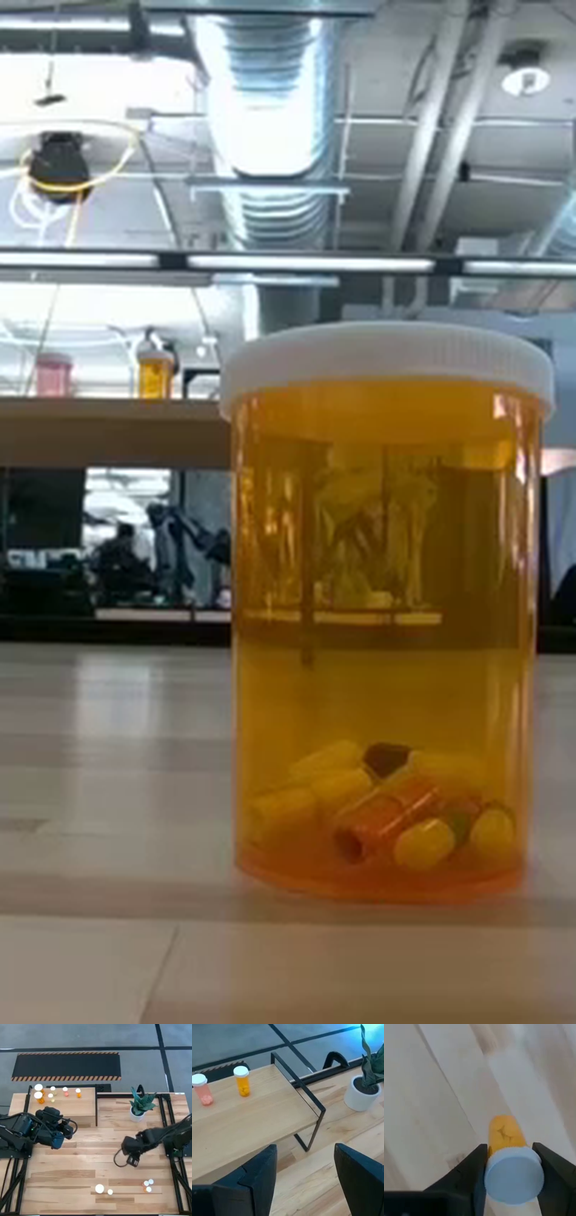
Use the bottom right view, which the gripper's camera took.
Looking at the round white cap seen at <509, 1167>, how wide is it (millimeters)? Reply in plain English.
Probably around 25 mm.

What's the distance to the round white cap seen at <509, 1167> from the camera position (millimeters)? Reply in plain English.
It's 82 mm away.

